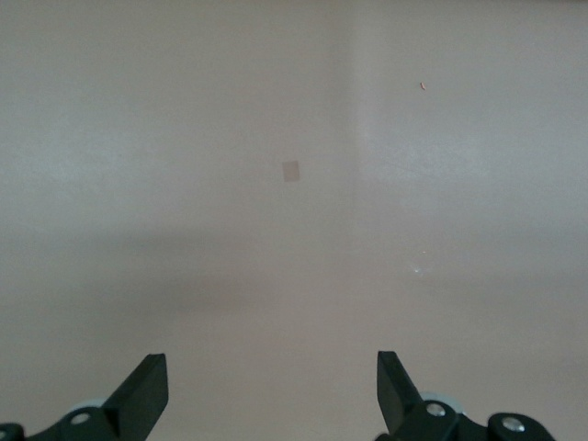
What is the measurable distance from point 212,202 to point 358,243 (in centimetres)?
23.0

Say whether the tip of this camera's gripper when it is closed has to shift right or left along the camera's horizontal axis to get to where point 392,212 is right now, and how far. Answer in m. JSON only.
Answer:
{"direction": "right", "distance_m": 0.156}

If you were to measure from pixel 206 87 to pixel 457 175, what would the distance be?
1.301ft

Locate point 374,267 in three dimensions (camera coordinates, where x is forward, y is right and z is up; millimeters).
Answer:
(551, 120, -67)

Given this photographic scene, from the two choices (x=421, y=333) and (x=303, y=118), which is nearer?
(x=303, y=118)

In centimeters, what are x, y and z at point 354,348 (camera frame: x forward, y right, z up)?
(56.4, 9.1, -19.7)

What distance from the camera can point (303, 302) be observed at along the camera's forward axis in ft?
1.820

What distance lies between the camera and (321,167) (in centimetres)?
53.4

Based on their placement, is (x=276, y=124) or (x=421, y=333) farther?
(x=421, y=333)

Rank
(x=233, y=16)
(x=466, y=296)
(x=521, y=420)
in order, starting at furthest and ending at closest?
(x=466, y=296) → (x=233, y=16) → (x=521, y=420)

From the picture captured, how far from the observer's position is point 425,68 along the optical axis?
0.522 meters

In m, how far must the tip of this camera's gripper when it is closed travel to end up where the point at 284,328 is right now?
0.407

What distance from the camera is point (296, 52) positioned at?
0.516m

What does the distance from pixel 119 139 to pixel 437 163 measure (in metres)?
0.477

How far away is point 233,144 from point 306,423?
457mm

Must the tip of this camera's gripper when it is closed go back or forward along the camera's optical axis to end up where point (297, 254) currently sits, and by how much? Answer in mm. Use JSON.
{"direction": "forward", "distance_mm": 382}

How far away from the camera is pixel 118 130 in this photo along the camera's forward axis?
52.3 centimetres

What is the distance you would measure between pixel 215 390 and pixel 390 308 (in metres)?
0.308

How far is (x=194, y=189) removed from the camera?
0.534 m

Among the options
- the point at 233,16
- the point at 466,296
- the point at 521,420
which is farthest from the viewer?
the point at 466,296

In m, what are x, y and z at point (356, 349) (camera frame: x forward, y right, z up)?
(0.564, 0.095, -0.199)

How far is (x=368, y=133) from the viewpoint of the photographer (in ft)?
1.739

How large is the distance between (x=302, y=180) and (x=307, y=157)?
0.035 meters

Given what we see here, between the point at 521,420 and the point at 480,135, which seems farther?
the point at 480,135

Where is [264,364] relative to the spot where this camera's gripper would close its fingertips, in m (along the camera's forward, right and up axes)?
(0.400, -0.042, -0.160)

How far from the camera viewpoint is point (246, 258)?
54.6 centimetres

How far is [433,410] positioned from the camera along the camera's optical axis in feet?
0.336
